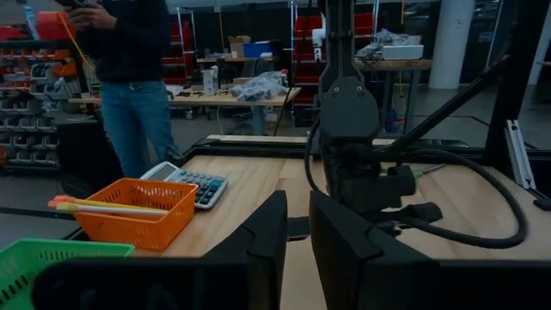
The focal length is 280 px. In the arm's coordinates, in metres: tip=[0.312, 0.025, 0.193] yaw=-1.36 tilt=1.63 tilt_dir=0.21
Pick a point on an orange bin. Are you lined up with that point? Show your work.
Orange bin: pixel (148, 232)
Spot straight below the gripper: below the image
Offset right in the image ~ -0.189 m
Offset up in the image ~ 0.232 m
Image right, in the arm's axes = (cos(yaw), sin(yaw)) = (cos(-1.36), sin(-1.36)) = (0.209, -0.978)
Image up, in the arm's axes = (-sin(yaw), cos(yaw)) = (0.978, 0.209)
Move = offset right * image right + offset up * image up = -0.189 * (0.209, -0.978) + 0.232 * (0.978, 0.209) = (0.187, 0.233) m
New position = tip + move = (0.312, 0.025) + (0.187, 0.233) = (0.499, 0.258) m
Length of the move = sqrt(0.187**2 + 0.233**2) = 0.299 m
Lined up (within 0.02 m)? 0.299 >= 0.02, so no
